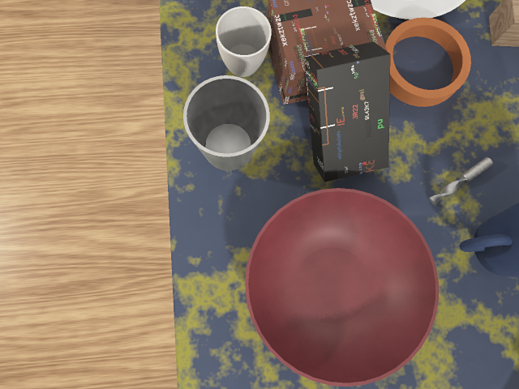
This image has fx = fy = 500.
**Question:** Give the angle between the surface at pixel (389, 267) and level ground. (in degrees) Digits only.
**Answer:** 40

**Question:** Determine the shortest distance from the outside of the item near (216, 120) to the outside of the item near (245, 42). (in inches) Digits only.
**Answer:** 1.4

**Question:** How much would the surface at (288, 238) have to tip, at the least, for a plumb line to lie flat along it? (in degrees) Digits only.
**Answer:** 46

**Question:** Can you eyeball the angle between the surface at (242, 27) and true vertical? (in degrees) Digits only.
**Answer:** 8

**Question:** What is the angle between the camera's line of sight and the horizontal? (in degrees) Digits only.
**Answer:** 78

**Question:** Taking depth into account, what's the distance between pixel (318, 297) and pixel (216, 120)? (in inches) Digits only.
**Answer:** 8.1

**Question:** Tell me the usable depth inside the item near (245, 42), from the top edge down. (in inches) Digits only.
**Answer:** 2.2

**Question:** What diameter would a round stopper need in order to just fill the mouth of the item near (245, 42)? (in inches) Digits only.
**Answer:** 2.0

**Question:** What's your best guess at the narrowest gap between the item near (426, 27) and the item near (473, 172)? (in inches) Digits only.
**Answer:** 3.0

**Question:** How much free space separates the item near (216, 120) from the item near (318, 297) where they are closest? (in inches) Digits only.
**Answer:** 2.3

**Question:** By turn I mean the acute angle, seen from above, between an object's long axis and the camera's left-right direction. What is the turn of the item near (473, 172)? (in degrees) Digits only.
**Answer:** 35

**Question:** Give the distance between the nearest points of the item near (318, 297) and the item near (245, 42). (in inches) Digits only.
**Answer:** 5.6

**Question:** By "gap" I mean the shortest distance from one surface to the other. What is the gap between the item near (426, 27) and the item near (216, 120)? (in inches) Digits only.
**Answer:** 6.1

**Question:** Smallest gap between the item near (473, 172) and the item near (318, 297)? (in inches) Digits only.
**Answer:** 2.5

